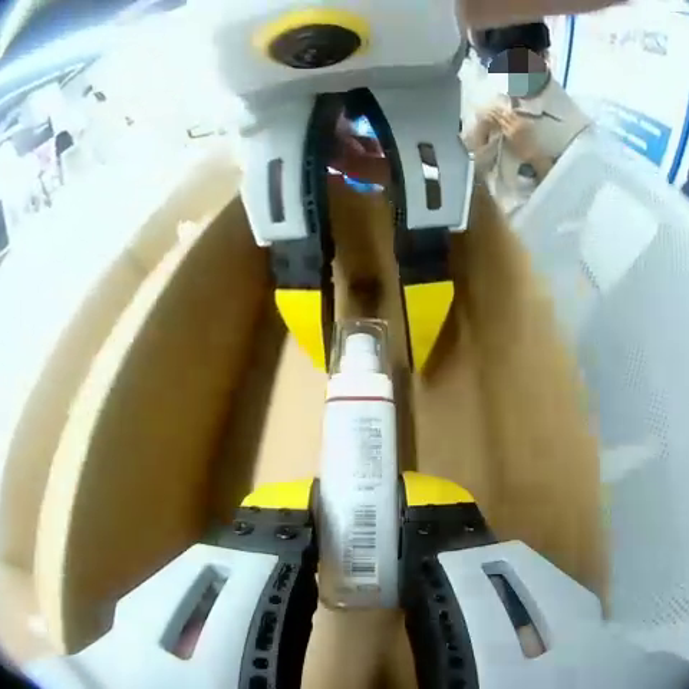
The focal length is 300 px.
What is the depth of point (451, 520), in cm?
7.1
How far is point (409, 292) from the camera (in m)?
0.12
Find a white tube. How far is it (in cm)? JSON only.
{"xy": [361, 472], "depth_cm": 10.0}
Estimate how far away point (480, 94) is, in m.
0.64
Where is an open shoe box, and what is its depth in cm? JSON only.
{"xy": [145, 431], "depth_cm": 9.2}
